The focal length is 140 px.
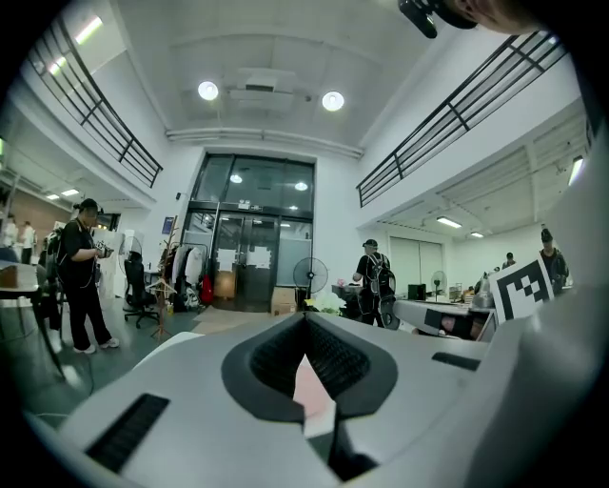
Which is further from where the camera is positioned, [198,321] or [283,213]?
[283,213]

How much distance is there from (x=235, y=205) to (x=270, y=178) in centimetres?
143.2

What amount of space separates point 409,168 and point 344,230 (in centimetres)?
231.2

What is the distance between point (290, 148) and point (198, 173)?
10.278 ft

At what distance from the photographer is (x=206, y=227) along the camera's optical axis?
3678 millimetres

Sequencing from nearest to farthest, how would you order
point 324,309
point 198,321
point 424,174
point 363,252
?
1. point 324,309
2. point 424,174
3. point 198,321
4. point 363,252

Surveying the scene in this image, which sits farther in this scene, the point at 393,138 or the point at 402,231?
the point at 402,231

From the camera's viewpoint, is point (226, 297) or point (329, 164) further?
point (329, 164)

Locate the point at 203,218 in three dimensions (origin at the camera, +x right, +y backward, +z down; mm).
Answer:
(-2924, -3701, -671)

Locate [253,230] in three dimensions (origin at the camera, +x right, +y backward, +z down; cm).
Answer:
(-137.7, -387.2, -32.0)

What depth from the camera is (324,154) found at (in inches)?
177.57

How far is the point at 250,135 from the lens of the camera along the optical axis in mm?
3746

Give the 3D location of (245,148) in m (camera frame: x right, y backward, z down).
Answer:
(-1.830, -3.967, -2.991)

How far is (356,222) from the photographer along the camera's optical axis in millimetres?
4220

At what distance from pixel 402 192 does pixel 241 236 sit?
4003mm

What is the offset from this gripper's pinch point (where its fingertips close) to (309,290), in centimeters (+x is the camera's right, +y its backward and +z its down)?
(16.3, -360.4, 123.7)

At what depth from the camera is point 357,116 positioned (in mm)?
3216

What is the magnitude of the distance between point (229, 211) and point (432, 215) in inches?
230.38

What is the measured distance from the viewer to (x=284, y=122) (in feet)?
12.876

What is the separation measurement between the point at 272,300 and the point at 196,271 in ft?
6.694

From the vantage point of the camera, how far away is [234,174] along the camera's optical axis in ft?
13.641

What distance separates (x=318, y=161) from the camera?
4.402m

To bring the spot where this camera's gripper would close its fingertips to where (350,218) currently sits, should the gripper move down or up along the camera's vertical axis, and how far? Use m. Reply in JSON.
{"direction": "up", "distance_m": 0.750}

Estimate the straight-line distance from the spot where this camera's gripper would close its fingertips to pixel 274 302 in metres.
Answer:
3.056

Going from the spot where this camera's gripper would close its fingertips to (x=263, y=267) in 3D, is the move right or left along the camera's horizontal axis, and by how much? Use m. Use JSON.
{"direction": "left", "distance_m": 1.080}

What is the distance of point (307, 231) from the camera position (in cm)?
421.5

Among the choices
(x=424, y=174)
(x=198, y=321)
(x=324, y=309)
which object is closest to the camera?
(x=324, y=309)
